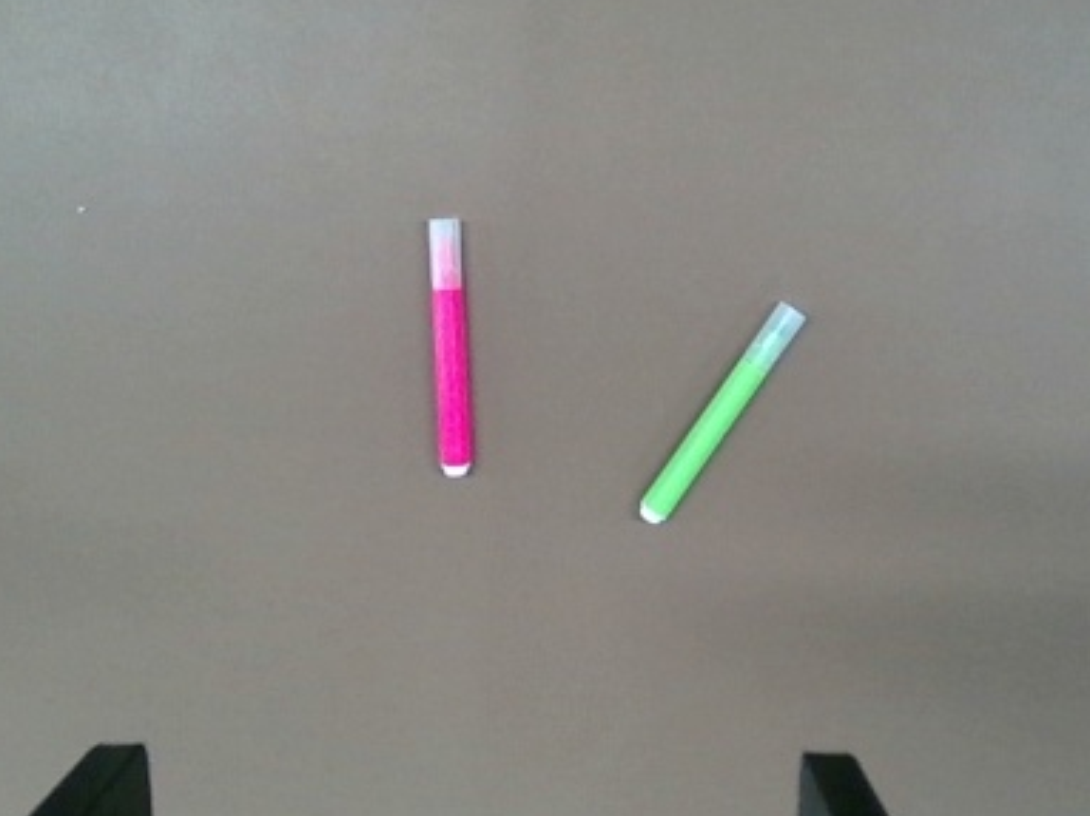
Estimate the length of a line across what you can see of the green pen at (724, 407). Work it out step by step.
Real size ≈ 13.3 cm
Endpoints: (646, 521), (794, 308)
Size in pixels = √((794 - 646)² + (521 - 308)²) = 259 px
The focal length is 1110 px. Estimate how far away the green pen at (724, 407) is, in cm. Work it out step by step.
Distance = focal length × real size / size in pixels = 1110 × 13.3 / 259 = 57.0 cm
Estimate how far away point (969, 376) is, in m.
0.57
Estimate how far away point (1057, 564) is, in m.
0.58
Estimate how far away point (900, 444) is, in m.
0.57
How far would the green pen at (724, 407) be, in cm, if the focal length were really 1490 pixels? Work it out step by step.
Distance = focal length × real size / size in pixels = 1490 × 13.3 / 259 = 76.5 cm
